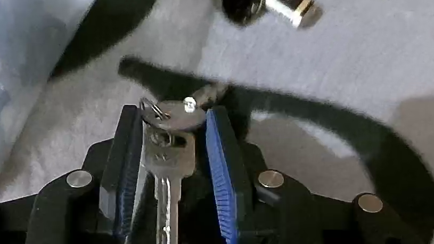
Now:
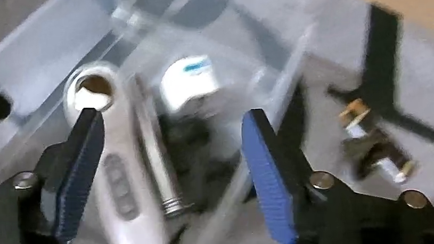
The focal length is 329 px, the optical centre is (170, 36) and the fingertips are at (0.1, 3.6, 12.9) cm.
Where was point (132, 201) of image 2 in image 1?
out of view
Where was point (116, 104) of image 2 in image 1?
out of view
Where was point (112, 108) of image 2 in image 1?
out of view
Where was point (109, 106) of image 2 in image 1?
out of view
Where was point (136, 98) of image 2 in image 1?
out of view
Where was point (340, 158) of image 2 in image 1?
[209, 4]
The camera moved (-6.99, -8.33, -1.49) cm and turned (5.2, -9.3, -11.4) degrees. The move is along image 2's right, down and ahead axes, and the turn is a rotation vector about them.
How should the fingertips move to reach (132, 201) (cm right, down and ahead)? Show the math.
In image 1: out of view, so can't triangulate
Estimated depth ~ 17.1 cm
Right of the camera ~ -2.2 cm
Down from the camera ~ 9.4 cm
From the fingertips = (right, down, depth) - fingertips = (-2.2, 9.4, 17.1) - (0.1, 3.6, 12.9) = (-2.3, 5.8, 4.2) cm
Between the fingers? no
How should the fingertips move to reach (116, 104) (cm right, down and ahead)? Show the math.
In image 1: out of view, so can't triangulate
Estimated depth ~ 19.7 cm
Right of the camera = (x - centre x) * depth / focal length = (116 - 170) * 19.7 / 329 = -3.2 cm
Down from the camera = (y - centre y) * depth / focal length = (104 - 36) * 19.7 / 329 = 4.1 cm
From the fingertips = (right, down, depth) - fingertips = (-3.2, 4.1, 19.7) - (0.1, 3.6, 12.9) = (-3.3, 0.5, 6.8) cm
Between the fingers? no
